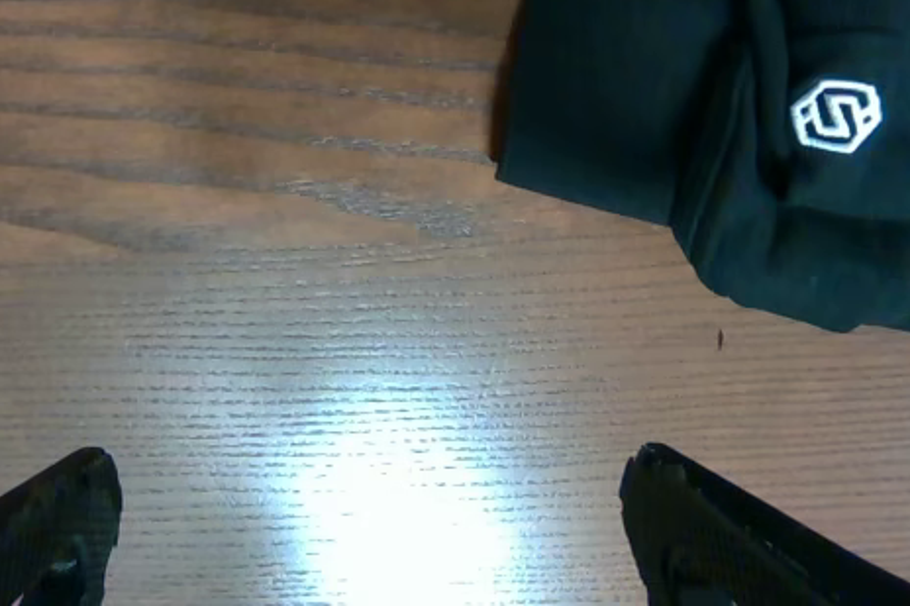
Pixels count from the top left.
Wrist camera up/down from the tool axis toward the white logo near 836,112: up
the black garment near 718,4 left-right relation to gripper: right
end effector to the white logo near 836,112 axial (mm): 78
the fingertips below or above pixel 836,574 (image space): above
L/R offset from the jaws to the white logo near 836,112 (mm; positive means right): +110
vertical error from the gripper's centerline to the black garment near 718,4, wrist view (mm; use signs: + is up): +57
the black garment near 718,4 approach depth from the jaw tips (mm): 114
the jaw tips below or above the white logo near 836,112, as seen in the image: below
